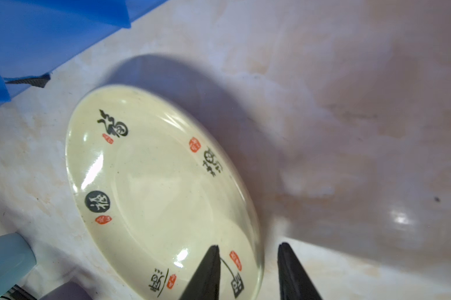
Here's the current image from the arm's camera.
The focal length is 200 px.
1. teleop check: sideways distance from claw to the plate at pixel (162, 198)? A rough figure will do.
6 centimeters left, more or less.
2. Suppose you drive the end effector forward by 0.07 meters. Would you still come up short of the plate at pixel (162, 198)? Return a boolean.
false
